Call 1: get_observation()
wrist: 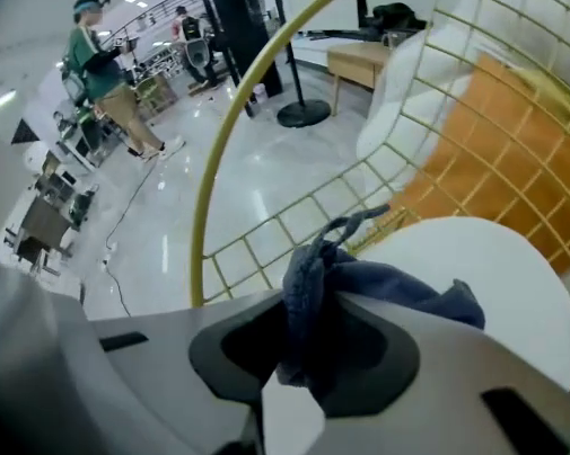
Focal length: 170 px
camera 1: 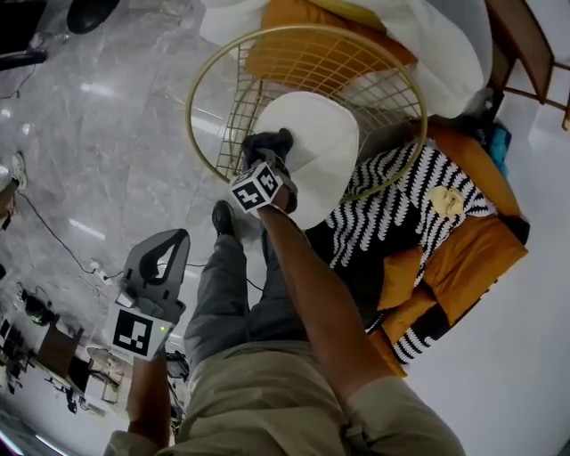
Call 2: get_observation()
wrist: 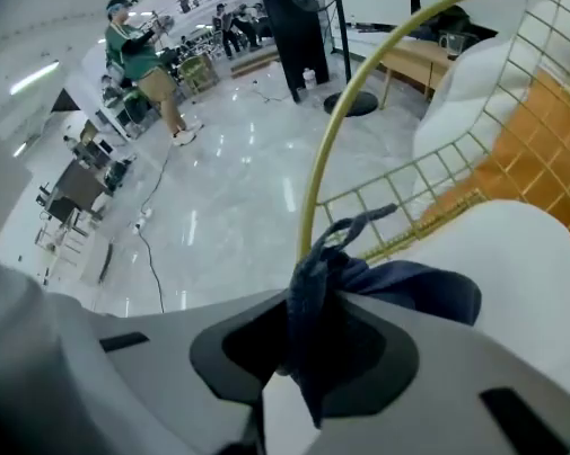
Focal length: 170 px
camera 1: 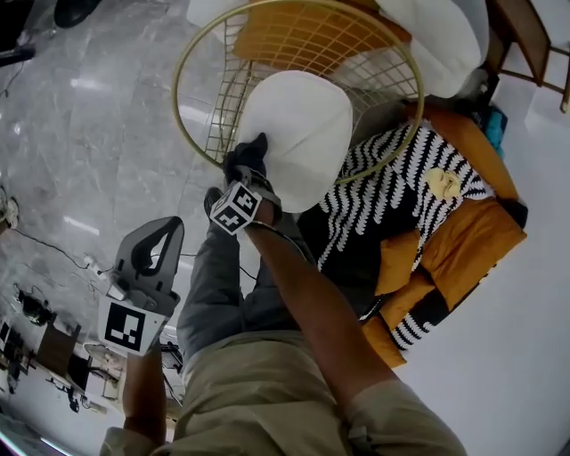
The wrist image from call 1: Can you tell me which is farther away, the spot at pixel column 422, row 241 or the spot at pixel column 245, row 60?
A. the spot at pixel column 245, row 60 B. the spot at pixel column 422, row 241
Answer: A
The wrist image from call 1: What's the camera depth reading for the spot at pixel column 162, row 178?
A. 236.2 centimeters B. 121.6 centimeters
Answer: B
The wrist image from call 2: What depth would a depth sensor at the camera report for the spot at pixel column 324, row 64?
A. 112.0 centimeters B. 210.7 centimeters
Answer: A
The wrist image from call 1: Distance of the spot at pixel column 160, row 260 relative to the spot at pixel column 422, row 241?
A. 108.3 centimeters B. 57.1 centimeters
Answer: A
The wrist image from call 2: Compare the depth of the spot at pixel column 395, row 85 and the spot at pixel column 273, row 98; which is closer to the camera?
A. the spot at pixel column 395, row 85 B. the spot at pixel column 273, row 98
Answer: A
